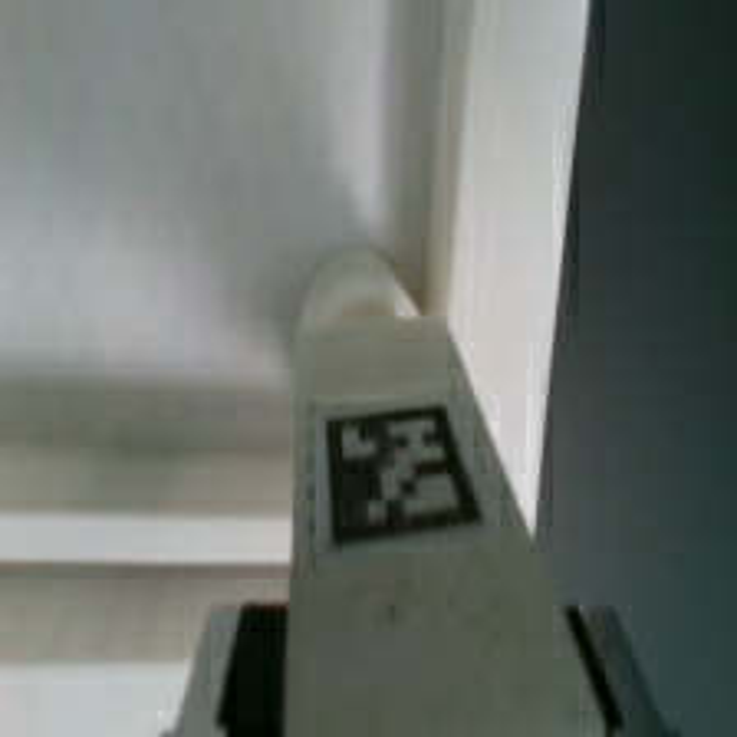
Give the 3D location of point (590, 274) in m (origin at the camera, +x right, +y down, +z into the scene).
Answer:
(0.066, -0.015, 0.159)

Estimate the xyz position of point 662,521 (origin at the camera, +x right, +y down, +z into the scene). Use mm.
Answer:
(97, 30, 176)

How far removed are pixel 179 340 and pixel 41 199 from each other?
0.120 ft

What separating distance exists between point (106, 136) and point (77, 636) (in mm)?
68

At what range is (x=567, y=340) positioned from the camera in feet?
0.527

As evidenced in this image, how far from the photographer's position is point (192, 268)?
133 mm

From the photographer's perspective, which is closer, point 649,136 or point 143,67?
point 143,67

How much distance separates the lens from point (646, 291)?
0.162 meters

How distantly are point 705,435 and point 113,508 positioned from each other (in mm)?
180

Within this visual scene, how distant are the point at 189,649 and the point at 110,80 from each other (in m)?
0.079

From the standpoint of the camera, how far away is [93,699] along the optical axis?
0.124m

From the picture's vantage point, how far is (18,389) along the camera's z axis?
0.431 feet

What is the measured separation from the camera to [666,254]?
0.161m

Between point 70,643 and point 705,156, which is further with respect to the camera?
point 705,156

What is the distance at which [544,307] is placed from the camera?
0.127m

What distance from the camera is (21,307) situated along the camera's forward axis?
0.423 feet

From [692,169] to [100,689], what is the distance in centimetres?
18.2

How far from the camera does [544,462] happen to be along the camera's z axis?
0.544 ft

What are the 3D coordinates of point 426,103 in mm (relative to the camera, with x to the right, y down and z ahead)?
(14, -38, 135)

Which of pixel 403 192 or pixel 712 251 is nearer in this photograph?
pixel 403 192

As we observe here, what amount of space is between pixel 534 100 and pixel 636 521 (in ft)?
0.323
